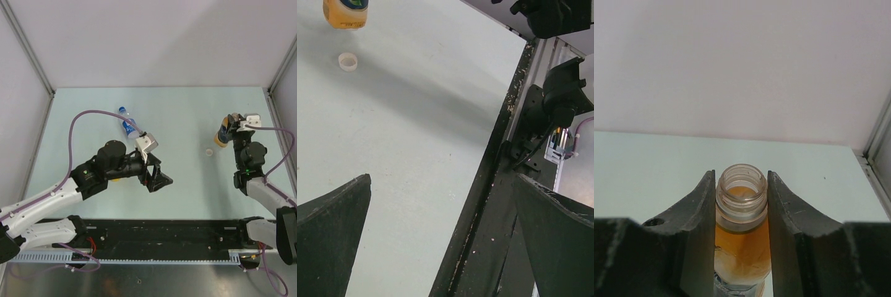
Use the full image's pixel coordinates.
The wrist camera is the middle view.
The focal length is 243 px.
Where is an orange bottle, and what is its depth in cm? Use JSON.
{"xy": [345, 13], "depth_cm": 36.9}
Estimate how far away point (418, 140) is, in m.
0.41
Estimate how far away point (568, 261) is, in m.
0.08
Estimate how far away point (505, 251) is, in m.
0.39
